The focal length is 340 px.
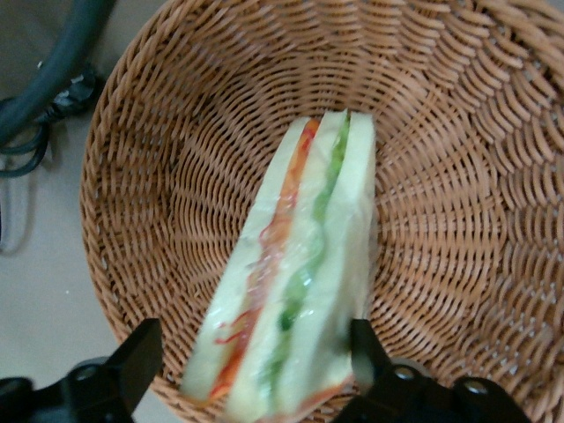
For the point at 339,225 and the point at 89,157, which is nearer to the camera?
the point at 339,225

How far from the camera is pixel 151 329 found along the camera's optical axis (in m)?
0.139

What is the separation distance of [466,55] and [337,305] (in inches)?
5.13

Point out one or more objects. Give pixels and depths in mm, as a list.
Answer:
- sandwich (296, 282): 135 mm
- reddish-brown wicker basket (450, 176): 187 mm

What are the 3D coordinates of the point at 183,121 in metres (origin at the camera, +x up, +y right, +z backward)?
(0.065, -0.069, -0.235)

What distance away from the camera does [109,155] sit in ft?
0.712

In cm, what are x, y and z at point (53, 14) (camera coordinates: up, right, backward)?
(16.2, -18.5, -27.4)

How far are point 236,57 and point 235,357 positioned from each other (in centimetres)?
17.0

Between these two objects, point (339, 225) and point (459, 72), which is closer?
point (339, 225)

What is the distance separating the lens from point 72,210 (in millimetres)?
300

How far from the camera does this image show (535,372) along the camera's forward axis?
0.160 meters

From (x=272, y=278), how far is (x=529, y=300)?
13.3cm

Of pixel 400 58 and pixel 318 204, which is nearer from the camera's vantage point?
pixel 318 204

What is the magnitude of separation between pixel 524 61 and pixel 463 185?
0.212 ft

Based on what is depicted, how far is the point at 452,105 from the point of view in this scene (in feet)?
0.607

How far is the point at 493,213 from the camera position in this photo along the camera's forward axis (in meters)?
0.186

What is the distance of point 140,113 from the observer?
0.709ft

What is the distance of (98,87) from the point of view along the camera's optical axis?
264 millimetres
